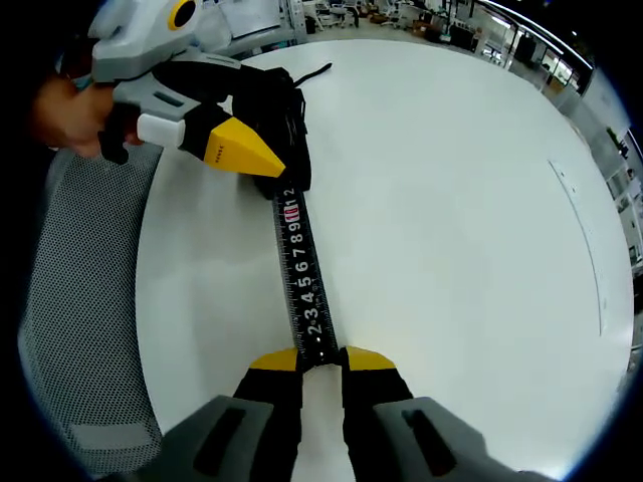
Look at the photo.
Ignore everything else; how wide is the tape measure at (311,323)?
The tape measure at (311,323): about 2.3 centimeters.
Can you tell how far the tape measure at (311,323) is from the camera?
It's roughly 11.7 centimeters from the lens.
